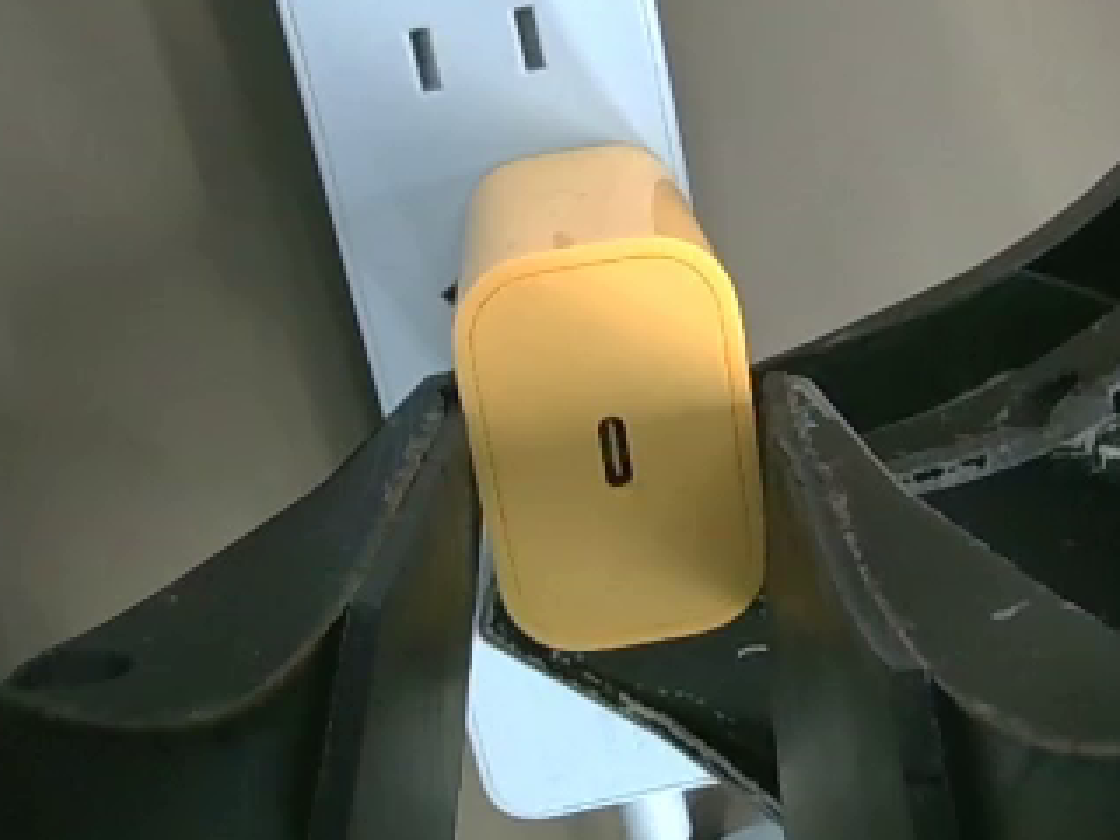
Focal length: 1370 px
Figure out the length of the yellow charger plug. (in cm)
approx. 5.3 centimetres
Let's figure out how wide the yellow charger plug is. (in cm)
approx. 2.7 centimetres
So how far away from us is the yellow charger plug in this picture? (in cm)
approx. 12.9 centimetres
